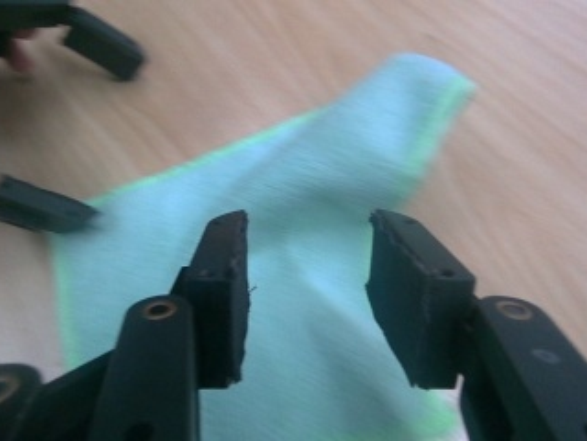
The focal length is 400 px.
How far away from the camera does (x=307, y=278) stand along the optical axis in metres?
0.176

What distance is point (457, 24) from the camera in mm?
243

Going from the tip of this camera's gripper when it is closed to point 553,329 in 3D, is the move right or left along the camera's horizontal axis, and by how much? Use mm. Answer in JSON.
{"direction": "right", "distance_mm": 38}

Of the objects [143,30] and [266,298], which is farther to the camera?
[143,30]

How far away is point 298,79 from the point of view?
8.81 inches

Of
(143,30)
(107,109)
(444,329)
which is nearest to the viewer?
(444,329)

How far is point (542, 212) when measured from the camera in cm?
19.0

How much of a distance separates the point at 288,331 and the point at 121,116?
146 mm

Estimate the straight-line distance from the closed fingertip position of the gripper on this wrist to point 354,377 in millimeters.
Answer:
75

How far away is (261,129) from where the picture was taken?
209 millimetres

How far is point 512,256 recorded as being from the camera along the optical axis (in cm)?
18.1

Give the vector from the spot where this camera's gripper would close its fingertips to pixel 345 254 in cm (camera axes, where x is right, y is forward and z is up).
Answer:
(1.9, 6.7, -0.9)

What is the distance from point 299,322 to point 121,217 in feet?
0.321

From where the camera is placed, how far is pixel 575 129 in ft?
0.690

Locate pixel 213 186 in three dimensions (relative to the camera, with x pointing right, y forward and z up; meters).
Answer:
(-0.039, 0.195, 0.017)

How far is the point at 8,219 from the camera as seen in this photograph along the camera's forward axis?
15.7 cm

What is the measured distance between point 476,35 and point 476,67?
0.082 feet

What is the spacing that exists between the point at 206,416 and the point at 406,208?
12.5cm

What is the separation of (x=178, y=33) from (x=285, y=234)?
14.9 cm

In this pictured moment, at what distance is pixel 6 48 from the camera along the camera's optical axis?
0.633 ft

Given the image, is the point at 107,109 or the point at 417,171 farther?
the point at 107,109

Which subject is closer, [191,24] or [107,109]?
[107,109]

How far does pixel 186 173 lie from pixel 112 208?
39mm

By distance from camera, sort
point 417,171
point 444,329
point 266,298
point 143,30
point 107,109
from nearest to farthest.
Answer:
1. point 444,329
2. point 266,298
3. point 417,171
4. point 107,109
5. point 143,30

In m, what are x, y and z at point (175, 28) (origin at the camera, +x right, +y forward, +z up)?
(-0.073, 0.242, 0.119)

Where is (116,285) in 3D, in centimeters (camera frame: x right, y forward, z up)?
(-7.9, 17.4, -2.9)

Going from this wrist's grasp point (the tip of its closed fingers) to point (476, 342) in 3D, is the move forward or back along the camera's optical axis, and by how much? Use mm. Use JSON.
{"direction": "back", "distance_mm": 42}
